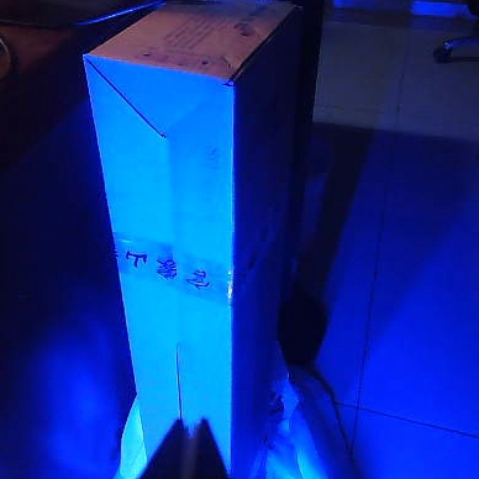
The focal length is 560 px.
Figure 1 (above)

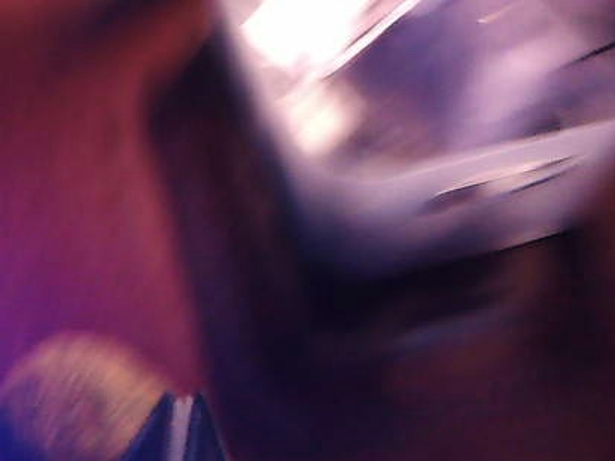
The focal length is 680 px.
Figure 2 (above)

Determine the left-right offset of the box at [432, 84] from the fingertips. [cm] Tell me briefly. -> Best guess: 8.4 centimetres right.
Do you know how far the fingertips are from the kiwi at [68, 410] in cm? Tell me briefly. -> That's about 15.0 centimetres.
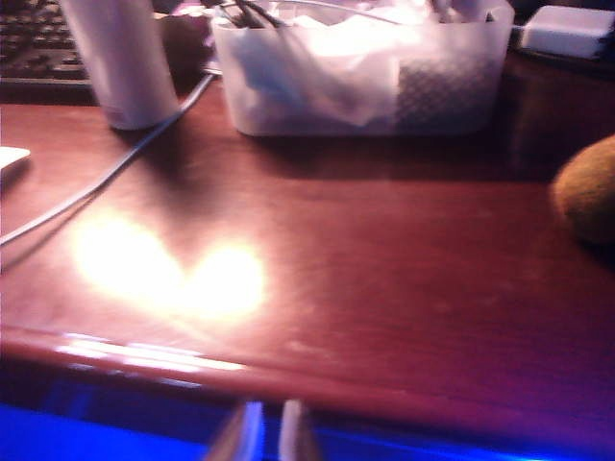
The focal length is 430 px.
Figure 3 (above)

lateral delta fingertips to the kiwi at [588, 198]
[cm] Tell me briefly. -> Just about 15.0 centimetres right.
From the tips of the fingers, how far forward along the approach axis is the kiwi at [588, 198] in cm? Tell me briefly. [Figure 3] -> It's 14.6 centimetres.
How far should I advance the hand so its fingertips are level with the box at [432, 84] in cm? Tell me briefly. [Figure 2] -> Something like 19.9 centimetres.
